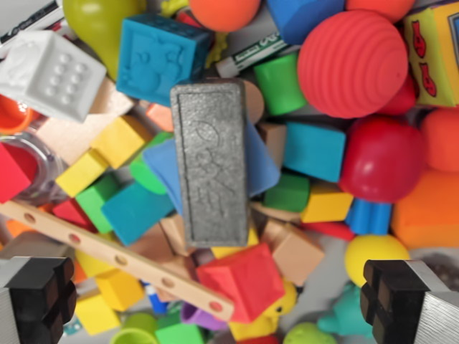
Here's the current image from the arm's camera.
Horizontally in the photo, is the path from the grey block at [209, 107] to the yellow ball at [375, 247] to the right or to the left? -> right
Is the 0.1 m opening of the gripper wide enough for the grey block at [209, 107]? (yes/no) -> yes
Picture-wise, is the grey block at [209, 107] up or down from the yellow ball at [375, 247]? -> up
